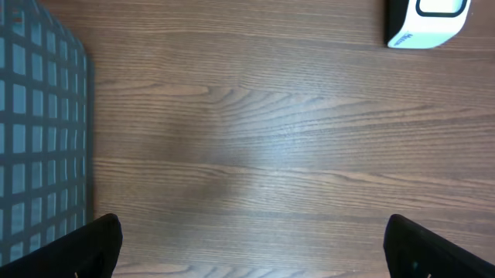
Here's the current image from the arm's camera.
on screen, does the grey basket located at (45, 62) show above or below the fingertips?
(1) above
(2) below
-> 1
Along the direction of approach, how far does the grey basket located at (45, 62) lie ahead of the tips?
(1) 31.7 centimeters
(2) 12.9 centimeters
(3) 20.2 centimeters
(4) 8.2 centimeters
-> 3
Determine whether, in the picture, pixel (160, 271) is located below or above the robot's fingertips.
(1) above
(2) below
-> 2
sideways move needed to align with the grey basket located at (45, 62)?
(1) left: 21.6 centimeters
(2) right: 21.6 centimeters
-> 1
